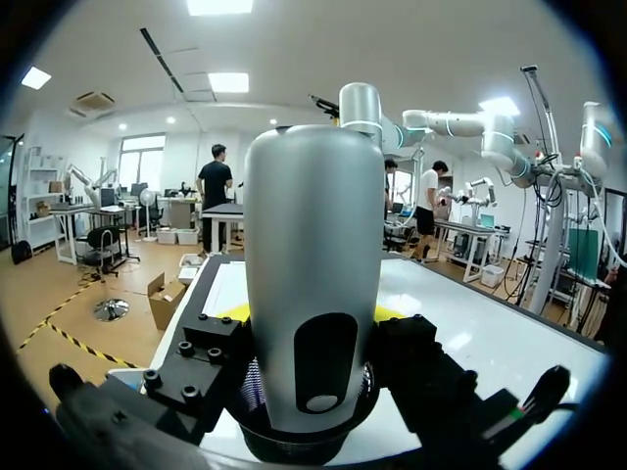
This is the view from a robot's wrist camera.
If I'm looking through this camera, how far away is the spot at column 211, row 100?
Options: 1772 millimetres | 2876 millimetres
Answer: 2876 millimetres
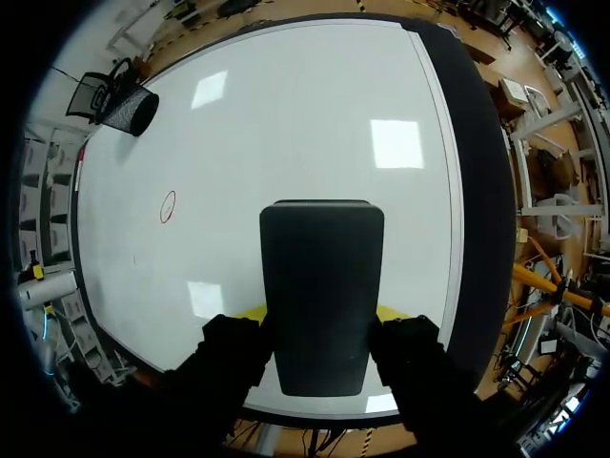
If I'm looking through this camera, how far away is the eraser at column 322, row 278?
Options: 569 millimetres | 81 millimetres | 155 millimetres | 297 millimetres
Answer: 81 millimetres
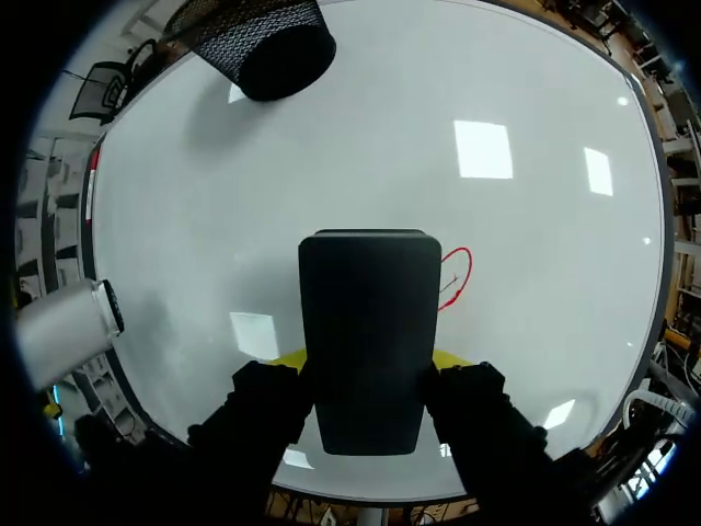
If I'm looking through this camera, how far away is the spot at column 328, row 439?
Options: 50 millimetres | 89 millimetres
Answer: 89 millimetres
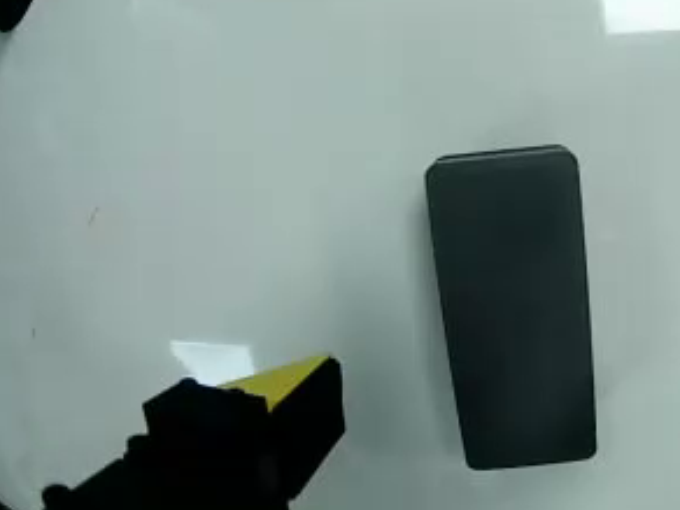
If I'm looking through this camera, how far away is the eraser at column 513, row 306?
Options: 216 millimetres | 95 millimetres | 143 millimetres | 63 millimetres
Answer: 143 millimetres
